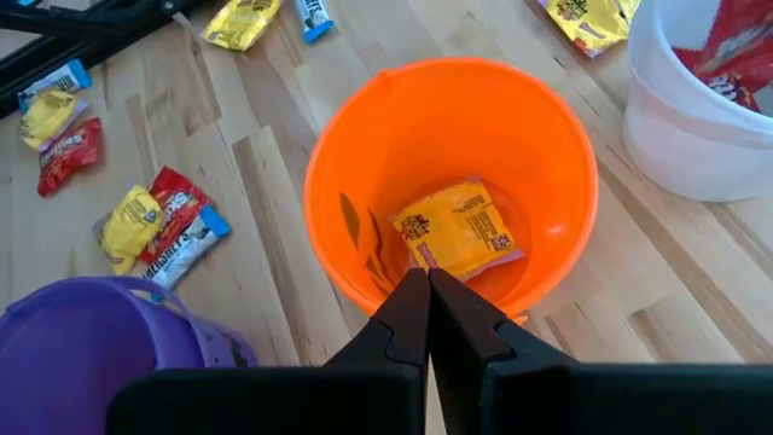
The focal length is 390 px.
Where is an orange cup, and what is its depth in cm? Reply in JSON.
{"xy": [452, 120], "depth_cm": 25.5}
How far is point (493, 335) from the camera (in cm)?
6.8
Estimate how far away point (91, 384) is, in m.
0.281
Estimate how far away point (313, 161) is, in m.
0.218
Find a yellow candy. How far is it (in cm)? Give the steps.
Location: (133, 225)
Edges: (109, 257), (153, 198)
Size in pixels = √((153 − 109)² + (257 − 198)²) = 74 px
True size ≈ 6.7 cm
Depth = focal length × true size / size in pixels = 390 × 6.7 / 74 = 35.3 cm
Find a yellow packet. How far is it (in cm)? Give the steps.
Location: (457, 237)
Edges: (415, 259), (498, 212)
Size in pixels = √((498 − 415)² + (259 − 212)²) = 95 px
True size ≈ 7.1 cm
Depth = focal length × true size / size in pixels = 390 × 7.1 / 95 = 29.1 cm
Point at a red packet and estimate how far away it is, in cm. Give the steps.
Location: (70, 152)
Edges: (39, 176), (100, 132)
Size in pixels = √((100 − 39)² + (176 − 132)²) = 75 px
True size ≈ 7.8 cm
Depth = focal length × true size / size in pixels = 390 × 7.8 / 75 = 40.6 cm
